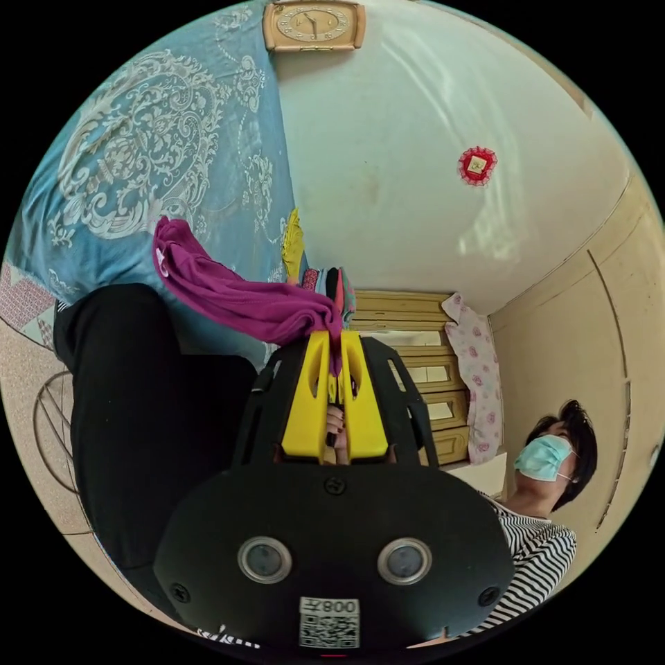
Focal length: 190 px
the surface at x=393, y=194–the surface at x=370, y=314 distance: 1.38 m
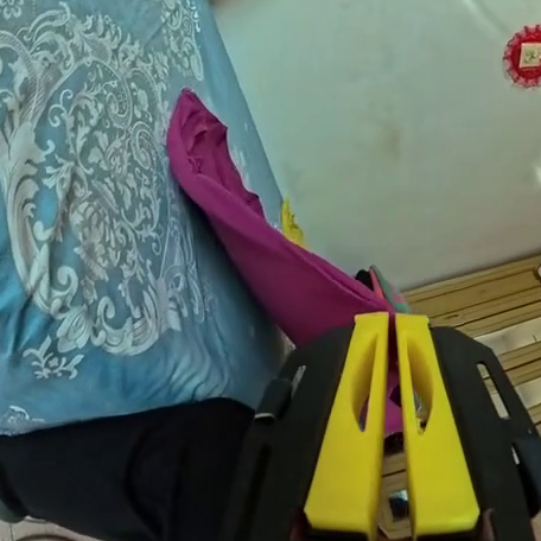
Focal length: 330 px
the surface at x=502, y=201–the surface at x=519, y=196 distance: 0.13 m
